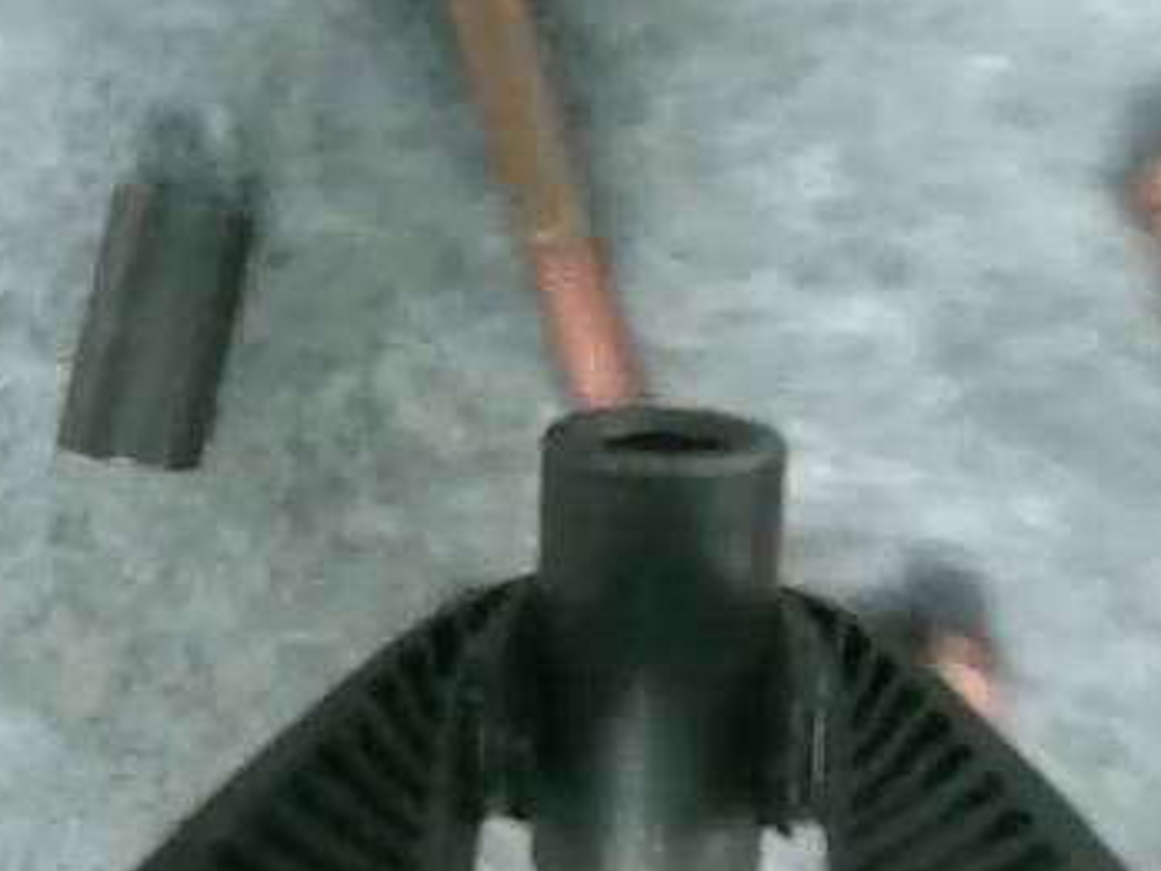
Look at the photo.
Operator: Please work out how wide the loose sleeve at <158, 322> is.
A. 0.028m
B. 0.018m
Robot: B.
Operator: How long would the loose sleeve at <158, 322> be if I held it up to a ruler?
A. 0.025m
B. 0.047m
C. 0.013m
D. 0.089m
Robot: B.
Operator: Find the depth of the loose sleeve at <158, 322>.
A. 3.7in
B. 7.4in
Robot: B.
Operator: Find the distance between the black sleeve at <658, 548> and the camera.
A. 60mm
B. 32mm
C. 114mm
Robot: C.
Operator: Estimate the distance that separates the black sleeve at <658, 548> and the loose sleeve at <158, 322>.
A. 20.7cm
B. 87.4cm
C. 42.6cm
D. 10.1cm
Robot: D.
